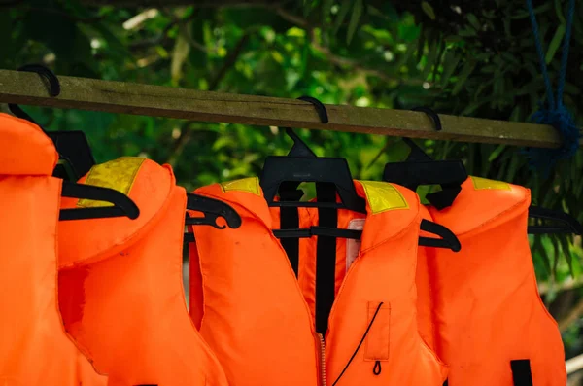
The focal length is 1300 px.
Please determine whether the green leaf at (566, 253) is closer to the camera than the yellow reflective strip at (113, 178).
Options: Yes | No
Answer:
No
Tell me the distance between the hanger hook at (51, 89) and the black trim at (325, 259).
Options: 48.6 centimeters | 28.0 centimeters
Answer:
48.6 centimeters
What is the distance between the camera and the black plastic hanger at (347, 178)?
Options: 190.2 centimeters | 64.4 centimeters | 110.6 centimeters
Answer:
190.2 centimeters
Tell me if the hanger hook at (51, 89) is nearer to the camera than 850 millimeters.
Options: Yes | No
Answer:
No
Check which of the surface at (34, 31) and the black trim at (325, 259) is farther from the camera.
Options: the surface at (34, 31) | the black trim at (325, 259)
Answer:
the surface at (34, 31)
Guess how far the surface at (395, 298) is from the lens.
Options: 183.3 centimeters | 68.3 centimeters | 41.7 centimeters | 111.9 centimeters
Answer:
183.3 centimeters
